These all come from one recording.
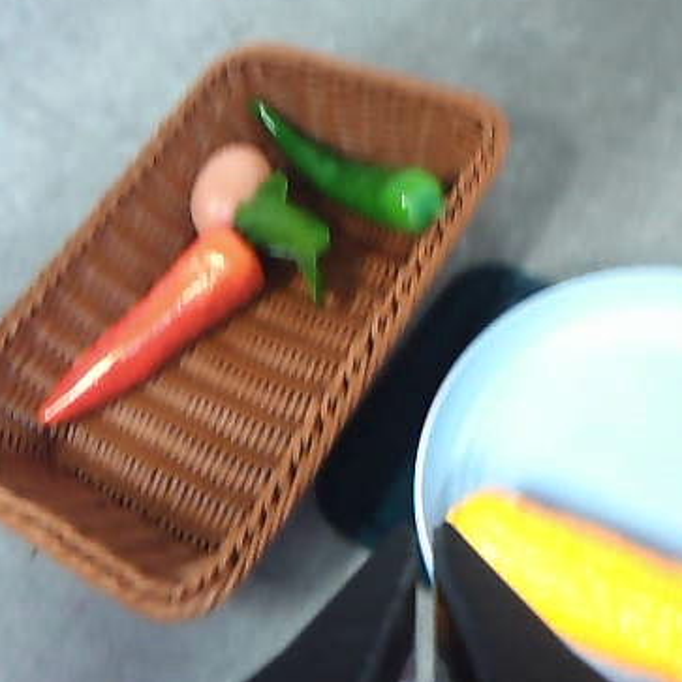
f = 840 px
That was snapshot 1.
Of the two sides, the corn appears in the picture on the right.
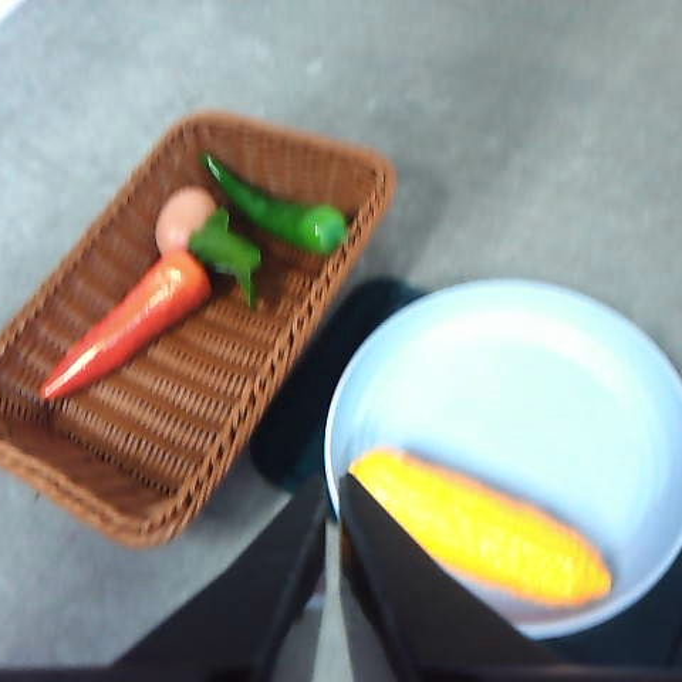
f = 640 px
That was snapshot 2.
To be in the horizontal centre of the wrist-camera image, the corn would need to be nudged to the left.
